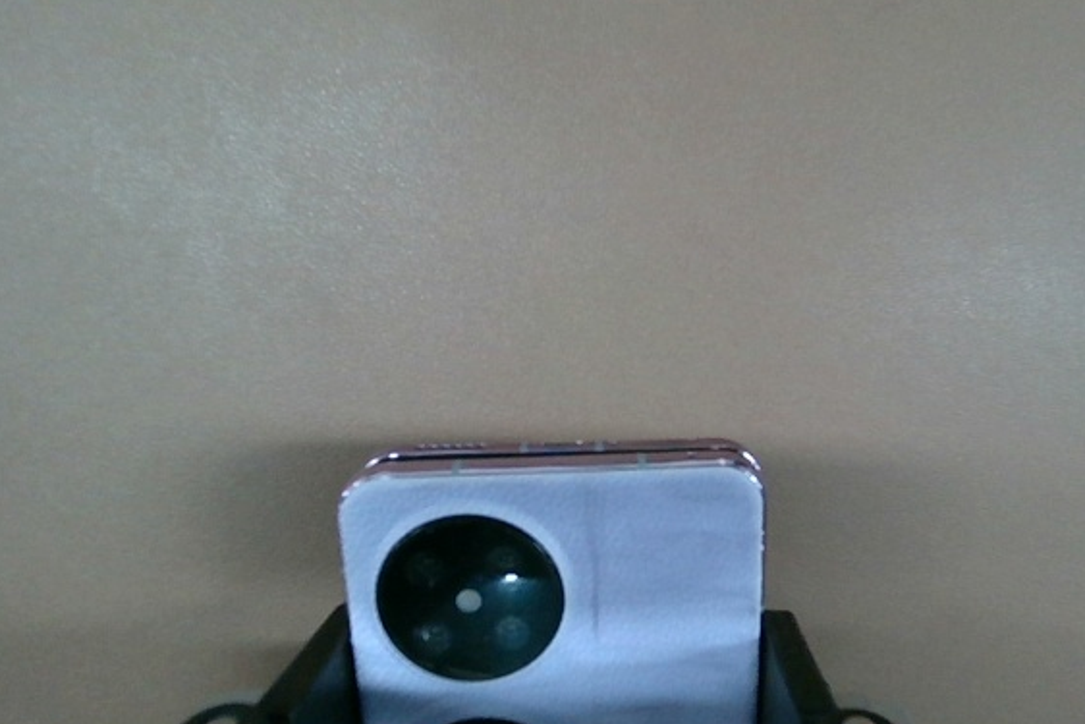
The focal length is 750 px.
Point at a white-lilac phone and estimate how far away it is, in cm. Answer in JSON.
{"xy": [558, 622], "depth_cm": 13.2}
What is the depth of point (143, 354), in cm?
16.1
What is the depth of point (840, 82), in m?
0.191
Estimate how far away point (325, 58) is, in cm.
16.7
